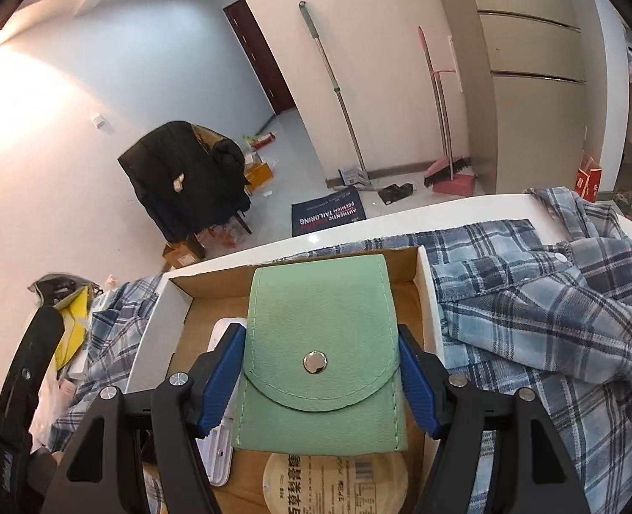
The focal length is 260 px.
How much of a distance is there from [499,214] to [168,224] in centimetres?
151.3

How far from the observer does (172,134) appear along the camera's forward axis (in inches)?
41.49

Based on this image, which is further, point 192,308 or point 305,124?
point 305,124

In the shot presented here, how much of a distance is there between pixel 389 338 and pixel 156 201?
145.0 centimetres

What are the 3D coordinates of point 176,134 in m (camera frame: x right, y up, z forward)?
(-0.696, 0.613, 1.058)

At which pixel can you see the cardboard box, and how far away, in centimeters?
[427, 299], 13.7 centimeters

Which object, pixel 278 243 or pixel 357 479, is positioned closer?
pixel 357 479

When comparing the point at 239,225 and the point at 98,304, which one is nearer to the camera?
the point at 98,304

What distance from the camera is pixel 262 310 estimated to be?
120 millimetres

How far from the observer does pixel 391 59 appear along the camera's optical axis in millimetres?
987

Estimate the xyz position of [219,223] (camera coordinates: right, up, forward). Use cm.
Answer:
(-55.3, 19.4, 141.2)

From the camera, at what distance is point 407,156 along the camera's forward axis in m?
1.405

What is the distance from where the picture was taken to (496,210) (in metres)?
0.210

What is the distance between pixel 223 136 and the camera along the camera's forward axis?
116.4cm

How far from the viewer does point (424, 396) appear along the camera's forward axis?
0.226 ft

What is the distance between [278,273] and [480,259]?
0.510 ft

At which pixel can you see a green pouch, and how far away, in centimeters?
(321, 350), 10.2 centimeters

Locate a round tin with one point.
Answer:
[336,492]

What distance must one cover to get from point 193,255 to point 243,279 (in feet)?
5.222

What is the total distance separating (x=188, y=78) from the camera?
199.7cm
